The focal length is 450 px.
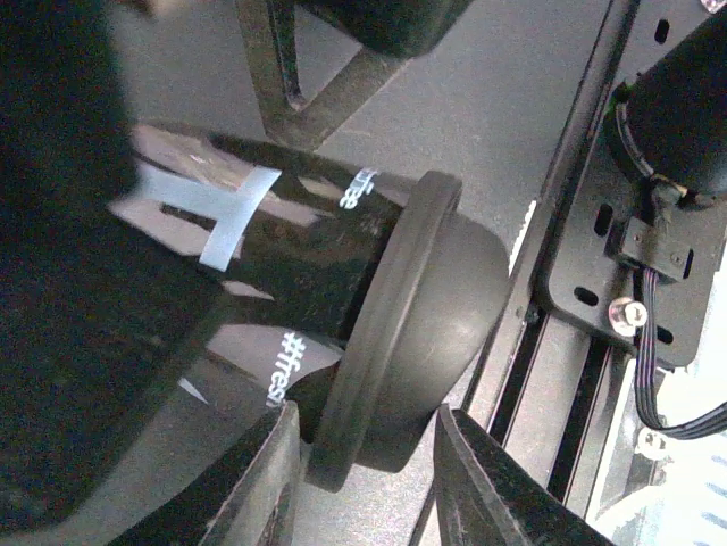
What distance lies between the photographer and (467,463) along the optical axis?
0.067 metres

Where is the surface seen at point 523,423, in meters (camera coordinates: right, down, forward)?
(0.061, 0.056, 0.170)

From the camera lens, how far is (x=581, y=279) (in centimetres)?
17.7

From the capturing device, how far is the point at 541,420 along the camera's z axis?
0.563 ft

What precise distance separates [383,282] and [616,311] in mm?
131

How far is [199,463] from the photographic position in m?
0.151

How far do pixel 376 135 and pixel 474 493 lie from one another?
15.6 centimetres

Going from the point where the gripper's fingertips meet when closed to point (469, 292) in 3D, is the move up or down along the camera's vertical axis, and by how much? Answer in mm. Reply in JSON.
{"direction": "up", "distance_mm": 30}

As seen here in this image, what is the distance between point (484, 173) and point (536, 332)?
7.1 cm

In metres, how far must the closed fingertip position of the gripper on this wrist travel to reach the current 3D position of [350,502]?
0.076

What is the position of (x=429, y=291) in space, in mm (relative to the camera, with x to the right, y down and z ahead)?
(13, 3, 90)

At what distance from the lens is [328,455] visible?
0.286 ft

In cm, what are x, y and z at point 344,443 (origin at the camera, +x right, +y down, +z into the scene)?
(-0.4, 3.2, 8.6)

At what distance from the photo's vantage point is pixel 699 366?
0.185 m

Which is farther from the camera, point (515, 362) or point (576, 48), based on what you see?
point (576, 48)

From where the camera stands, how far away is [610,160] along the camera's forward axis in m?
0.192

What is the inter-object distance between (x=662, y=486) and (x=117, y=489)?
0.199 m

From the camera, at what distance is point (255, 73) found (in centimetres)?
11.8

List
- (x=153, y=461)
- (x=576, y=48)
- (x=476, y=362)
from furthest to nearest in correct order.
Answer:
(x=576, y=48), (x=476, y=362), (x=153, y=461)

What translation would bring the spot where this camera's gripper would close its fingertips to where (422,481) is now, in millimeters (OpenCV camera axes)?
(20, 41, 65)

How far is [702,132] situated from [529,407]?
0.391 feet

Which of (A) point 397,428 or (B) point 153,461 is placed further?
(B) point 153,461

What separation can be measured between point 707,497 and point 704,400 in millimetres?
37

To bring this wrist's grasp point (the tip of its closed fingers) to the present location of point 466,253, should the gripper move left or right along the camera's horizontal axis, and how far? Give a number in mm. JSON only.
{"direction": "right", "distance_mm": 21}

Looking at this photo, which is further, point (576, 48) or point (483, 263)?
point (576, 48)

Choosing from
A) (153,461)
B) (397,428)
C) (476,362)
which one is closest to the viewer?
(397,428)

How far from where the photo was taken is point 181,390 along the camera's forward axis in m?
0.155
